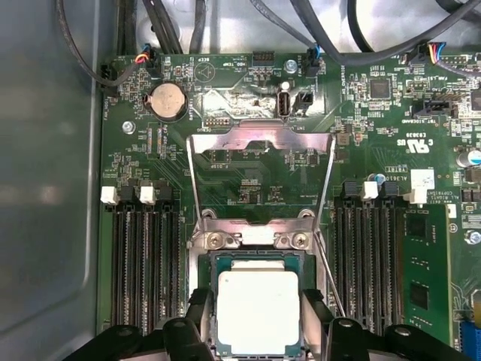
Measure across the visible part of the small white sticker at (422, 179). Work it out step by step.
Real span ≈ 1.4 cm
Endpoints: (410, 179), (434, 179)
Apparent span = 434 - 410 = 24 px
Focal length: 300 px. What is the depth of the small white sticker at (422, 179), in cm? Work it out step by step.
Depth = focal length * real span / apparent span = 300 * 1.4 / 24 = 17.5 cm
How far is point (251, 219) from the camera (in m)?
0.168
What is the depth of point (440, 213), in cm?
13.5
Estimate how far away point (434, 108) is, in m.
0.163
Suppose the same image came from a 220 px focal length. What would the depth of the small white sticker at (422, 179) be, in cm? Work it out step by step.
Depth = focal length * real span / apparent span = 220 * 1.4 / 24 = 12.8 cm
